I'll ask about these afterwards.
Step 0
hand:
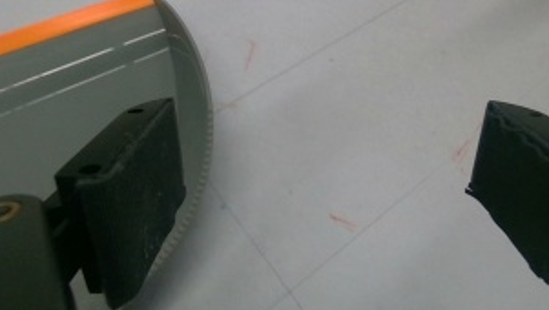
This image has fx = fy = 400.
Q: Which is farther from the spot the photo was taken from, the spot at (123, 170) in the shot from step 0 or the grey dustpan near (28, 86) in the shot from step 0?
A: The grey dustpan near (28, 86) in the shot from step 0.
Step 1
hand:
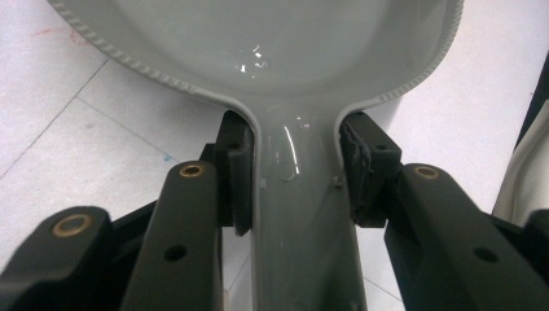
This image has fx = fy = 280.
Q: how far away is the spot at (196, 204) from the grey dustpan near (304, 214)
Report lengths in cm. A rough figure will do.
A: I'd say 4cm.
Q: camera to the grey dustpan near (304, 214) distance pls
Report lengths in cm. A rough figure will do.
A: The camera is 9cm from the grey dustpan near (304, 214).
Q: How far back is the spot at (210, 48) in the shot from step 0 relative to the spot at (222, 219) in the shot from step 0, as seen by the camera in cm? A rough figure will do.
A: 3cm farther.
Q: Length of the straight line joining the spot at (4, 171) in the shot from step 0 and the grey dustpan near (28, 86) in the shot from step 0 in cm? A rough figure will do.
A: 4cm
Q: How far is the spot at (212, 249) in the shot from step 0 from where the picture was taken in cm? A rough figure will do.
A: I'd say 18cm.
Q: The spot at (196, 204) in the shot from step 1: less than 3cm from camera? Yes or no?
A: no
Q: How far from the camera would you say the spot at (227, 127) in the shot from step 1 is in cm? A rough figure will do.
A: I'd estimate 9cm.
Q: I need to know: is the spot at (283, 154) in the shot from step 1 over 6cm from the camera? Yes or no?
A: yes
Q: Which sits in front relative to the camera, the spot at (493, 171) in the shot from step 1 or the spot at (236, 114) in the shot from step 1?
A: The spot at (236, 114) in the shot from step 1 is the nearer one.
